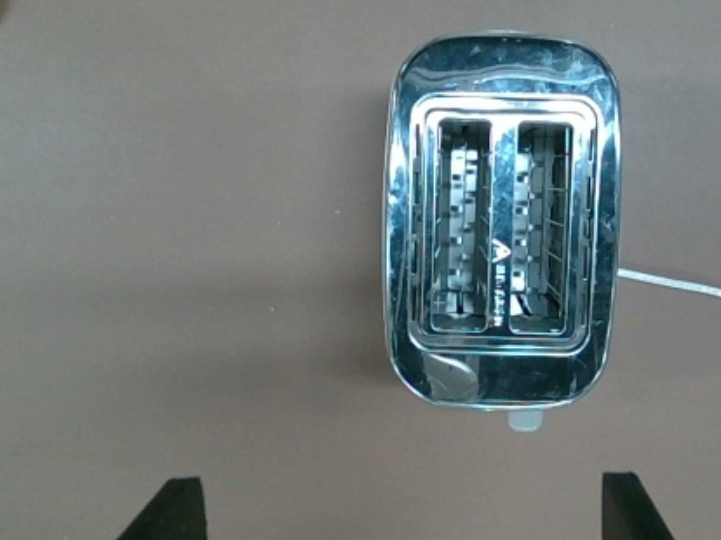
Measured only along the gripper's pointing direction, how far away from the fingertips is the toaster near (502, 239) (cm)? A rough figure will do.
28 centimetres

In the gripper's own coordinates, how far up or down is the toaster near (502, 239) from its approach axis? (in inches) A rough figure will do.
1 inch up

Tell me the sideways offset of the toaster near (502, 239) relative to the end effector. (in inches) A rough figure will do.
2 inches right

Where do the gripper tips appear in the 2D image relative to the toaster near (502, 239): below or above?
below

